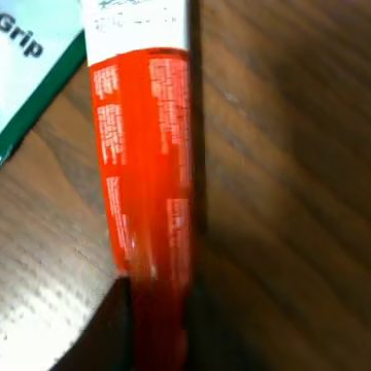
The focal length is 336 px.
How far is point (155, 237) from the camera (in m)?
0.081
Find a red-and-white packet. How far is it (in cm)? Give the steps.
Position in the image: (141, 176)
Opposite edges: (102, 187), (192, 182)
Apparent size = sqrt((192 - 102)^2 + (187 - 182)^2) = 90 px
True size: about 2.4 cm
Depth = focal length * true size / apparent size = 336 * 2.4 / 90 = 9.0 cm
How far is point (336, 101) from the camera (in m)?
0.101
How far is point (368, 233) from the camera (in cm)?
9.7
